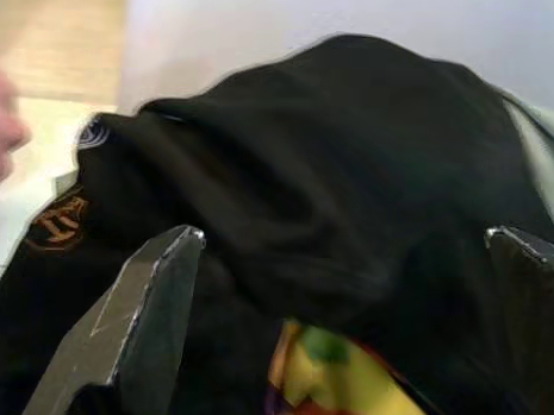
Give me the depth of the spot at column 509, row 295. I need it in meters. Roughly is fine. 0.09 meters.
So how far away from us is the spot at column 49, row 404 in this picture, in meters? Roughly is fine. 0.07 meters.
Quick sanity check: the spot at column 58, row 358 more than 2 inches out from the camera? Yep.
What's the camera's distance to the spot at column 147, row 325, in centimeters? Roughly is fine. 8 centimeters.
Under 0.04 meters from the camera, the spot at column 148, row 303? Nope.
